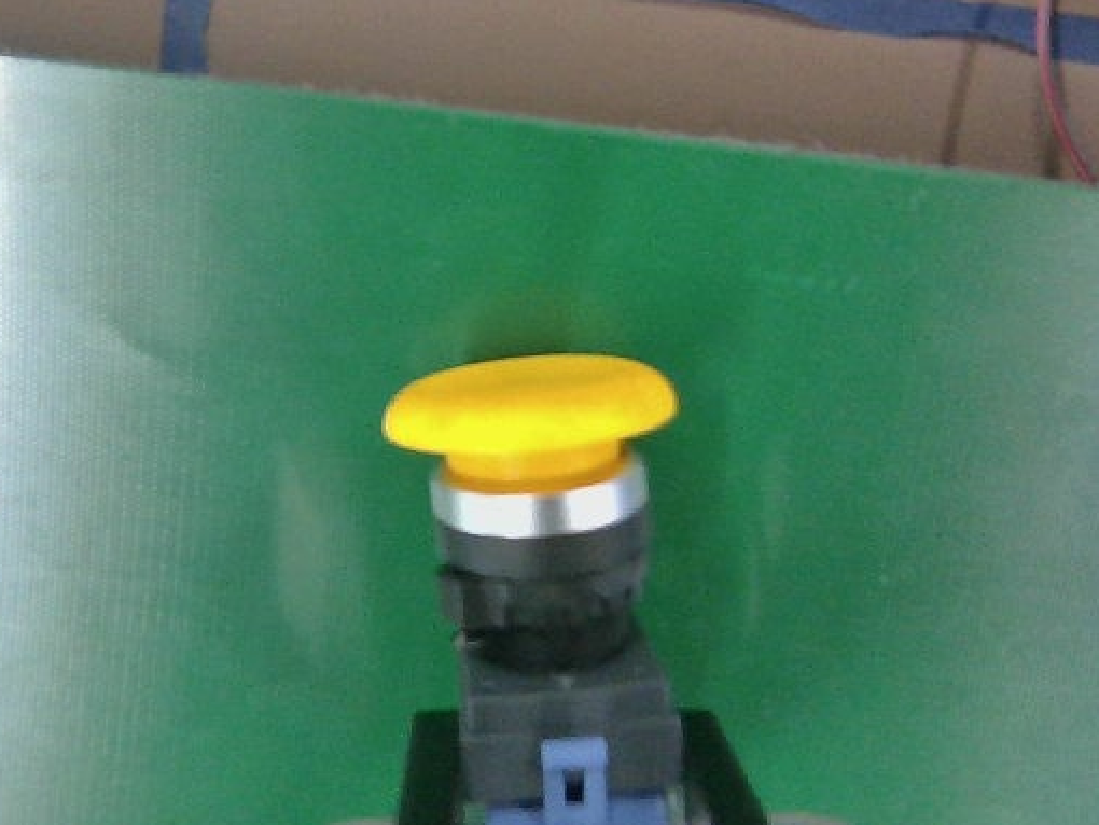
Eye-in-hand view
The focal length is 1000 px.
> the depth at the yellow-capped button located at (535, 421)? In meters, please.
0.135 m
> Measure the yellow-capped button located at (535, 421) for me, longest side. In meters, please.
0.040 m
